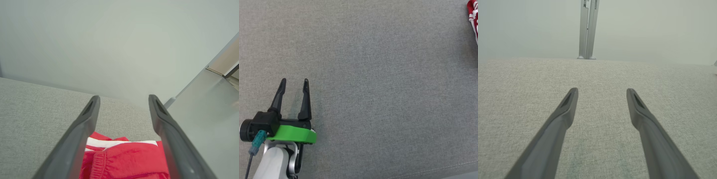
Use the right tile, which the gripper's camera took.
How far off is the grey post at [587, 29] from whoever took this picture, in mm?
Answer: Somewhere near 568 mm.
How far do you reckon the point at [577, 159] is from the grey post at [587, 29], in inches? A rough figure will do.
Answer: approx 22 in
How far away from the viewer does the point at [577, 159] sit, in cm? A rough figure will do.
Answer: About 13 cm from the camera.
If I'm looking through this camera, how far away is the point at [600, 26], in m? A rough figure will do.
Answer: About 0.57 m.
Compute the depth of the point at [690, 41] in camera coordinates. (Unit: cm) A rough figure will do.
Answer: Depth: 71 cm.
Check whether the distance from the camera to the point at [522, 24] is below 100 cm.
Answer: Yes
